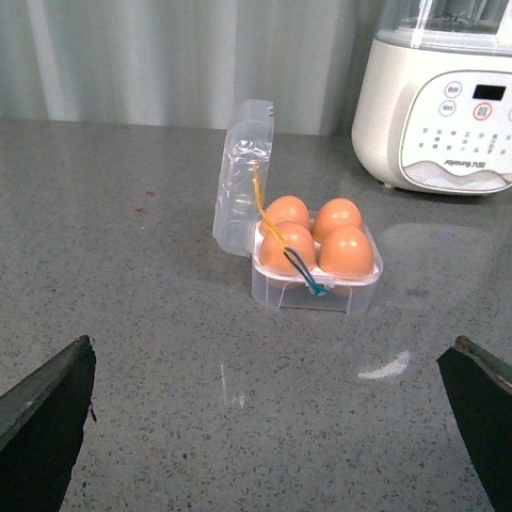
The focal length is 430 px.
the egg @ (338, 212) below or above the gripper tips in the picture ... Above.
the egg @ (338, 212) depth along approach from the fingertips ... 24.7 centimeters.
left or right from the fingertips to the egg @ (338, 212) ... Right.
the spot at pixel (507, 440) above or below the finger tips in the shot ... Below.
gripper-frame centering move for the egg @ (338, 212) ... 8.1 centimeters right, 7.1 centimeters down.
